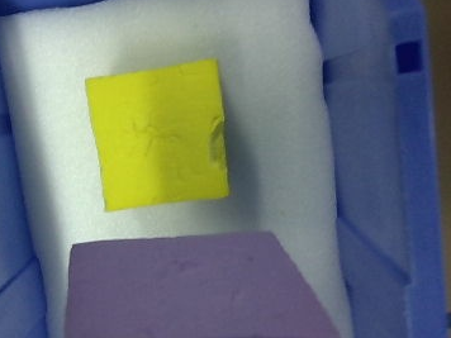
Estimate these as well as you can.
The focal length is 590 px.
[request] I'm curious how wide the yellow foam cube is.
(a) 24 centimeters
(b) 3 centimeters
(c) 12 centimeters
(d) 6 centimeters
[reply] d
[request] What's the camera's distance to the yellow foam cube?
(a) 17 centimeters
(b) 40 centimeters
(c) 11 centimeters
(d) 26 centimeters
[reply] d
